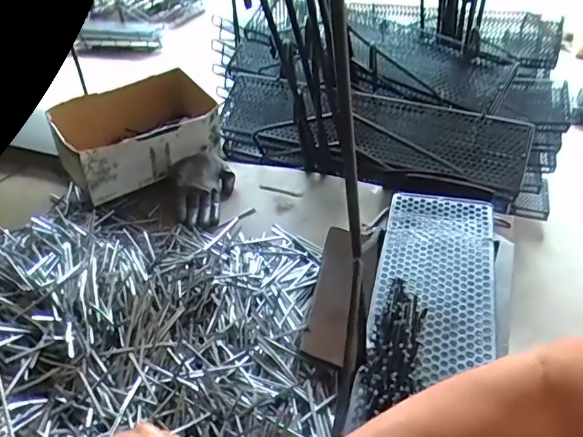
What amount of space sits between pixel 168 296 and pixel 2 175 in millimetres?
560

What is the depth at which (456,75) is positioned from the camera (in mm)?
1086

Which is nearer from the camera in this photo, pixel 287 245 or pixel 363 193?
pixel 287 245

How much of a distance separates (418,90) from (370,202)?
0.33 metres

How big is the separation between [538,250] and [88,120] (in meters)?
1.33

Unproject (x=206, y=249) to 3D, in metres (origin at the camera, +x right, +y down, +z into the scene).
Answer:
(-0.138, 0.050, 0.790)

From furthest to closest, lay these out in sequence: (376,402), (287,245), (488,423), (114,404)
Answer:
(287,245) → (114,404) → (376,402) → (488,423)

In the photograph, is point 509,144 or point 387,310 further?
point 509,144

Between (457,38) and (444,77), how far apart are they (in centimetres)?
13.3

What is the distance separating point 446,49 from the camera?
3.756 ft

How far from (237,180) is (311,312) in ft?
1.23

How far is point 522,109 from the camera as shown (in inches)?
56.86

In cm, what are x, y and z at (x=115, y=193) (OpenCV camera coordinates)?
(-31.5, -4.6, 87.2)

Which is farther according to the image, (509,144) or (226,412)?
(509,144)

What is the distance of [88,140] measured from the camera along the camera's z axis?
98.1cm

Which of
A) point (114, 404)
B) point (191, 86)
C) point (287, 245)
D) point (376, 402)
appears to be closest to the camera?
point (376, 402)

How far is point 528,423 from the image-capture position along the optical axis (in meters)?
0.29

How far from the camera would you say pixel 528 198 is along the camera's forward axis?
1.53m

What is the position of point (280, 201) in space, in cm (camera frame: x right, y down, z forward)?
(-1.9, -3.1, 88.5)

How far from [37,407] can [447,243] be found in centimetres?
54.2

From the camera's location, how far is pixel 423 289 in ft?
1.99

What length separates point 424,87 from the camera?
3.375 feet

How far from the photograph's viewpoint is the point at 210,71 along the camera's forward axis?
6.366 ft
